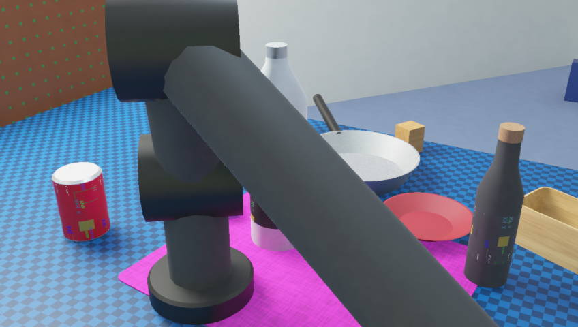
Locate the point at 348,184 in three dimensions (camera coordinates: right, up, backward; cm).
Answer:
(4.9, -1.7, -46.4)

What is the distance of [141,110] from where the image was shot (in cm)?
145.1

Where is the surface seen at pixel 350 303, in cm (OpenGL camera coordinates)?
(5.0, -11.3, -44.9)

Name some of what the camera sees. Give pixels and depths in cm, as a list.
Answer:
- bottle (497, 212): 73.3 cm
- plate (431, 216): 95.2 cm
- can (81, 201): 85.9 cm
- block (411, 133): 117.1 cm

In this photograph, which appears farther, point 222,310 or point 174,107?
point 222,310

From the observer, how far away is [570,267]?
2.691 feet

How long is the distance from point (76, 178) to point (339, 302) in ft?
1.43

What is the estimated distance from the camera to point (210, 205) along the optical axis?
2.175 ft

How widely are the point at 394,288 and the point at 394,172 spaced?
70.0 cm

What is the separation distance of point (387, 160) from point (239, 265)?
1.627ft

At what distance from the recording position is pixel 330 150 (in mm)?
485

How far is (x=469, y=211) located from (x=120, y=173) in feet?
2.18

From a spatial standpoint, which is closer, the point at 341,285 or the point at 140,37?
the point at 341,285

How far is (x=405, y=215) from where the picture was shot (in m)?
0.95

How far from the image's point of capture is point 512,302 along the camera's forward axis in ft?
2.49

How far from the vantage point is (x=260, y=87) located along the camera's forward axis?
1.635 feet

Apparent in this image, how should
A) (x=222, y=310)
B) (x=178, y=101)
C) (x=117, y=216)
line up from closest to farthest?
1. (x=178, y=101)
2. (x=222, y=310)
3. (x=117, y=216)

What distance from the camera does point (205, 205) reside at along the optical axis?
662 millimetres
